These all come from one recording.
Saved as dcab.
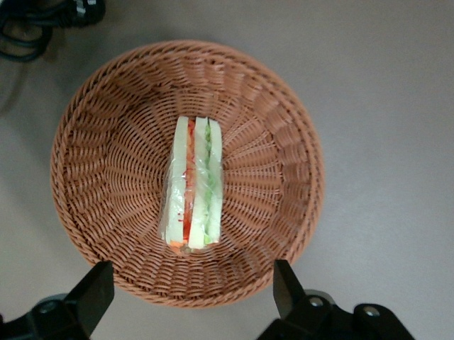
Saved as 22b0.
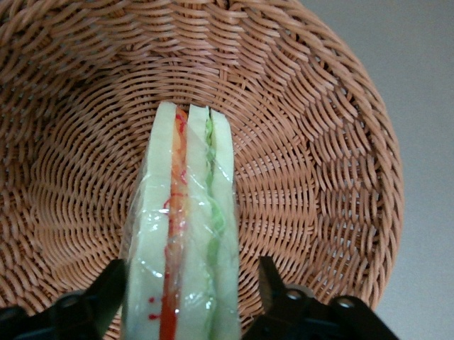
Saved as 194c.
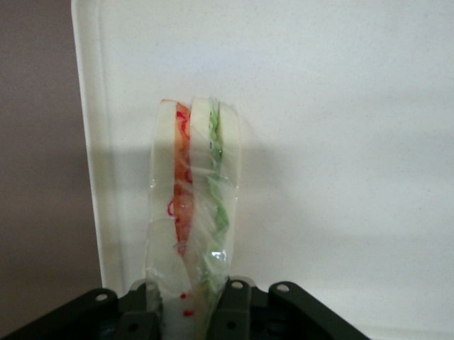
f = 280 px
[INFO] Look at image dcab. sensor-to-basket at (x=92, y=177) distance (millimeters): 328
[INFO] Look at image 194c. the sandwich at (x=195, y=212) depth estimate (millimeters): 173
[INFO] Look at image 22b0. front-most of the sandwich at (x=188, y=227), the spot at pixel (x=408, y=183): sandwich at (x=188, y=227)
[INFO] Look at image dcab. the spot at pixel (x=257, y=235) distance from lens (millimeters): 343
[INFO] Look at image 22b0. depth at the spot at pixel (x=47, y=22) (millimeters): 154
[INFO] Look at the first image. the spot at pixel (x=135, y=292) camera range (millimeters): 319
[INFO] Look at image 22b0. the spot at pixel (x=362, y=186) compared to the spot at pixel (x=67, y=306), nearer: spot at pixel (x=67, y=306)
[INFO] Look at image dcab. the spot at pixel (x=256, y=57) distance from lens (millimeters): 316
